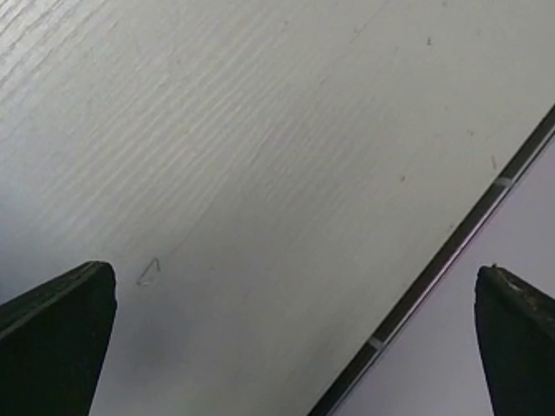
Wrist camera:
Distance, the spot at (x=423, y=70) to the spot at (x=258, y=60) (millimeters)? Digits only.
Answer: 73
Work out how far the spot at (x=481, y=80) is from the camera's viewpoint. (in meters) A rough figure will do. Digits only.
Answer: 0.28
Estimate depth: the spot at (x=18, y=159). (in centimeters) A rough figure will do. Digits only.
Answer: 24
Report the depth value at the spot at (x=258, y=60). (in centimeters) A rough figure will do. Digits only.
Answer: 26
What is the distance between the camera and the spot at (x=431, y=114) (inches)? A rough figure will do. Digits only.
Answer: 11
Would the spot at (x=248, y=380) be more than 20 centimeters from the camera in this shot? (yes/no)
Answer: Yes.
